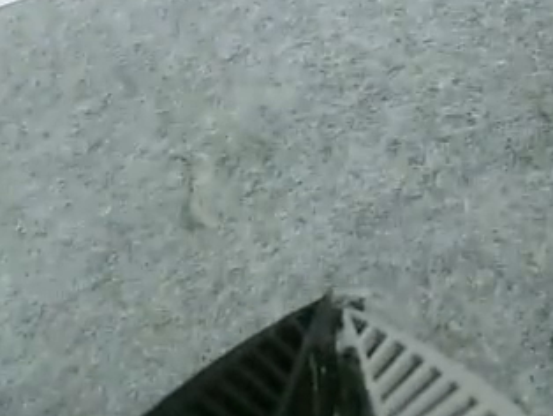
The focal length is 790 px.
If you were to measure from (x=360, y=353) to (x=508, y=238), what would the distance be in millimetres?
117

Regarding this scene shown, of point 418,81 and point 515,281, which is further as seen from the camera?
point 418,81

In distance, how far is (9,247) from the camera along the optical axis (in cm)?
28.9

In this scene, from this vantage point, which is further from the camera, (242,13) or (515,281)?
(242,13)

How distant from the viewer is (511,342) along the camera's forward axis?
0.652 feet

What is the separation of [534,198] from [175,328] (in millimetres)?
112

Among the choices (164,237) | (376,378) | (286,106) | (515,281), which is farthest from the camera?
(286,106)

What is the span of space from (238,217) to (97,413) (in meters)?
0.072

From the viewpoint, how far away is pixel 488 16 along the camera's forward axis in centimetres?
29.0

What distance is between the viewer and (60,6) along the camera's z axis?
39.8cm

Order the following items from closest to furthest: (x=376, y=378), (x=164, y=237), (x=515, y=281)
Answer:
(x=376, y=378) < (x=515, y=281) < (x=164, y=237)

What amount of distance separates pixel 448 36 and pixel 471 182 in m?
0.077

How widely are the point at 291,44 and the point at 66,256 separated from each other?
0.118 metres

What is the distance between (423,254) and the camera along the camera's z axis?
0.745 ft

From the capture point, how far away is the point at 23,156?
0.324 metres

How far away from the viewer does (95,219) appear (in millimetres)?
284

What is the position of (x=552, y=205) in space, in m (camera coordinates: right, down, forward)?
(0.079, -0.001, 0.222)

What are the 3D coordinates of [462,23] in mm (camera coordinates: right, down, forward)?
(70, -70, 293)

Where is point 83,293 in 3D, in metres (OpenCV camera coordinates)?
(-0.060, 0.027, 0.262)

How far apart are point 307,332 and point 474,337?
95mm

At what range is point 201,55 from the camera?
334mm

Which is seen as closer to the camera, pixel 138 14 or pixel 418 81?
pixel 418 81

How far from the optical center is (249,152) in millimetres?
283
